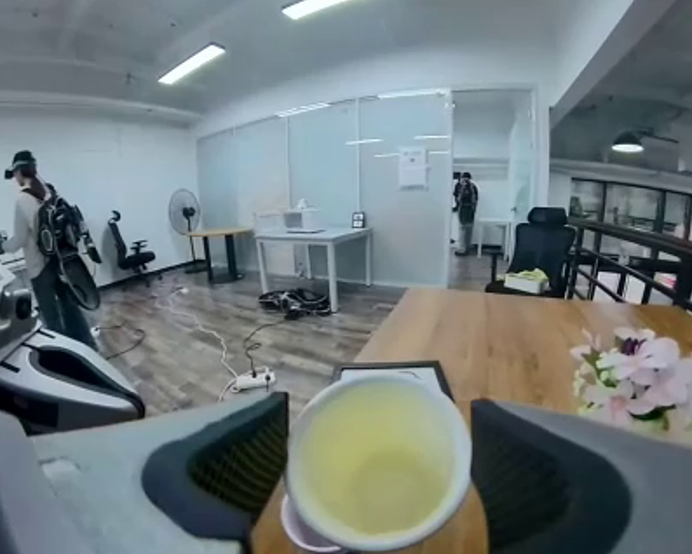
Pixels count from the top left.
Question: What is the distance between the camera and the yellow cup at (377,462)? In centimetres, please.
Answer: 10 centimetres or so.

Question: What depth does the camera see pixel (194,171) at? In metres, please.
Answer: The depth is 4.56 metres.

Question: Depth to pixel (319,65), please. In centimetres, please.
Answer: Depth: 299 centimetres.

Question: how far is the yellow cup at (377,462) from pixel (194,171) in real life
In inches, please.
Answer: Looks like 226 inches.

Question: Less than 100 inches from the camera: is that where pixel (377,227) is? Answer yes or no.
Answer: No.

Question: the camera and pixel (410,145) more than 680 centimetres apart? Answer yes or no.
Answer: No.

